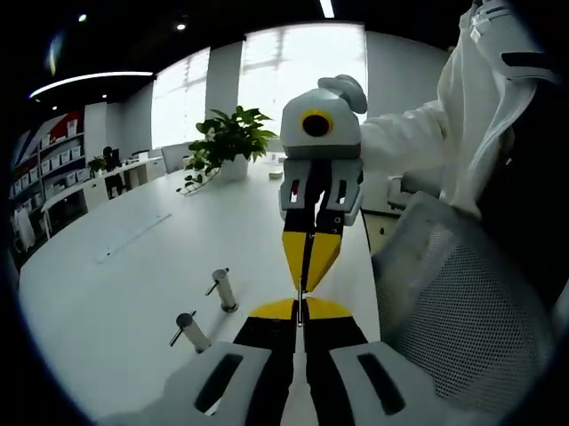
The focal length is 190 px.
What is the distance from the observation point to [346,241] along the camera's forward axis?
40.6 cm

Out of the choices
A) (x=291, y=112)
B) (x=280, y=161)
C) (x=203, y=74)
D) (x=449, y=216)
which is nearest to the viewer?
(x=291, y=112)

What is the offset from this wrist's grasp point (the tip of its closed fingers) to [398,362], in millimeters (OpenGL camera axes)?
(33, 6, 71)

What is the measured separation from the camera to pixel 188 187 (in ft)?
2.454

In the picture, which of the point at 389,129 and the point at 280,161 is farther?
the point at 280,161

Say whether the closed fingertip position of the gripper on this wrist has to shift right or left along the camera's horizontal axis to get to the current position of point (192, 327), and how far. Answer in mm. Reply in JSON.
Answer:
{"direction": "left", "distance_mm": 107}

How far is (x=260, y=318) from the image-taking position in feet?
0.274

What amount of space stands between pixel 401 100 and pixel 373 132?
2411mm

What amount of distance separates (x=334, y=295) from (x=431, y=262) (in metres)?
0.165

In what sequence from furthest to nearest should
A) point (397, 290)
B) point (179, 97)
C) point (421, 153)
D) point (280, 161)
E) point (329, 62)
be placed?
1. point (179, 97)
2. point (329, 62)
3. point (280, 161)
4. point (397, 290)
5. point (421, 153)

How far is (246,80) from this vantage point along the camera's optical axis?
2.159 meters

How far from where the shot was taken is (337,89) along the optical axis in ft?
0.483

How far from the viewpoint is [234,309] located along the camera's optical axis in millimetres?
232

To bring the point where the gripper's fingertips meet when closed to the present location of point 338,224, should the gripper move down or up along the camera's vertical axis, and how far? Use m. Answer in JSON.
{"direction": "up", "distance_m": 0.051}

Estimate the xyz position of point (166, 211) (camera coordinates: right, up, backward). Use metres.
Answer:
(-0.432, 0.015, -0.516)

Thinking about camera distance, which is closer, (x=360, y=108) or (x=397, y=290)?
(x=360, y=108)

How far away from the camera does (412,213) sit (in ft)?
0.951

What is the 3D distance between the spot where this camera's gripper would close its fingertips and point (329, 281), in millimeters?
194

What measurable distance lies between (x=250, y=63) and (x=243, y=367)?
312.5 centimetres

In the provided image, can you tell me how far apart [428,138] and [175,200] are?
78.3 centimetres

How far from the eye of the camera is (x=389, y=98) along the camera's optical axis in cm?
182.4

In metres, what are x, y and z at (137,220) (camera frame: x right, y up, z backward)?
(-0.520, -0.014, -0.449)

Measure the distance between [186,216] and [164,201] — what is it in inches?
9.28

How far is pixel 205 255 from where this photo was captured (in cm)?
34.0

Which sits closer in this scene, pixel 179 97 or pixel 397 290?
pixel 397 290

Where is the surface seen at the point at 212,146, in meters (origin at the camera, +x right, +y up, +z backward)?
(-0.375, 0.312, -0.742)

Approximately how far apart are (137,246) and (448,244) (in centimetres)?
62.7
